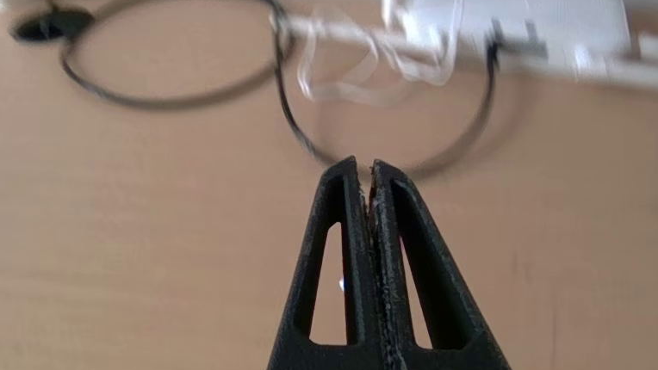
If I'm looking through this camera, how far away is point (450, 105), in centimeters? 47.8 cm
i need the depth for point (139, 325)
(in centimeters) 33.2 cm
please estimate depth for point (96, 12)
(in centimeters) 59.7 cm
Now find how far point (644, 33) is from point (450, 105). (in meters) 0.237 m
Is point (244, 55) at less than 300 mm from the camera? no
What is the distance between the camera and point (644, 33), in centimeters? 55.8 cm
